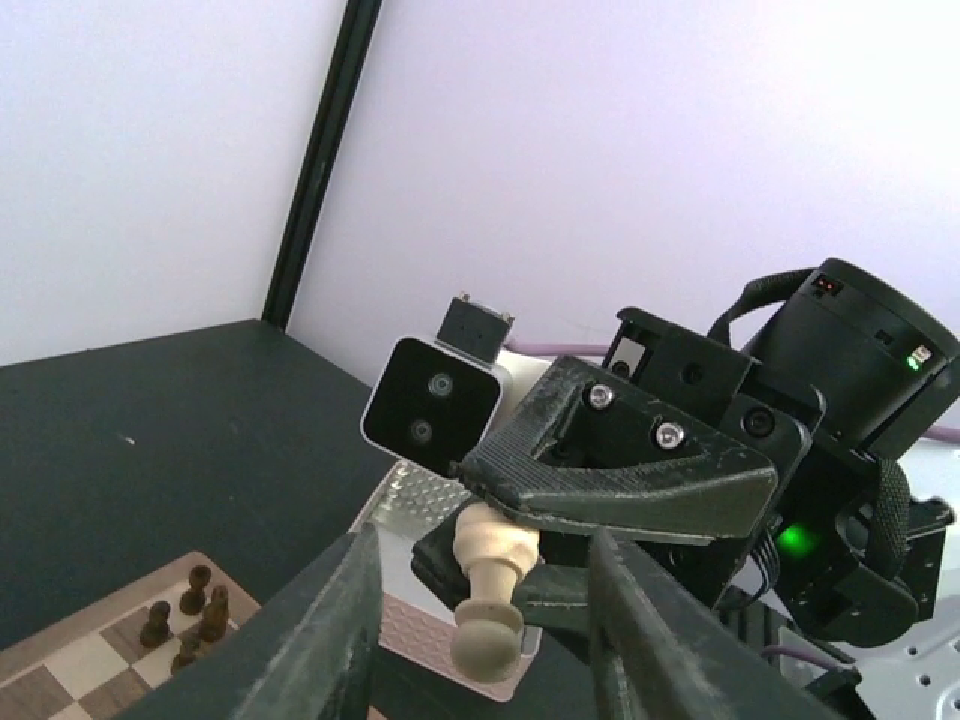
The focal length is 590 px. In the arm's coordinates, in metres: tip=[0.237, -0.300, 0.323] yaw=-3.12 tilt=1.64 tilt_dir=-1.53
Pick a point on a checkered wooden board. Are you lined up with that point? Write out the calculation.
Checkered wooden board: pixel (84, 668)
Going straight down, the gripper lands at: (481, 578)
Offset right in the image ~ -0.136 m
Offset up in the image ~ 0.165 m, ignoring height (the point only appears below the landing spot because of the viewpoint)
Image right, in the arm's axes = (cos(yaw), sin(yaw)) = (cos(-3.12), sin(-3.12)) = (-1.000, -0.022)
Image up, in the arm's axes = (-sin(yaw), cos(yaw)) = (0.022, -1.000)
Move = offset right * image right + offset up * image up = -0.136 * (-1.000, -0.022) + 0.165 * (0.022, -1.000) = (0.140, -0.162) m
Goal = tip + move = (0.237, -0.300) + (0.140, -0.162) = (0.377, -0.462) m
Distance to move = sqrt(0.140**2 + (-0.162)**2) = 0.214 m
Lined up (within 0.02 m)? 0.214 >= 0.02, so no
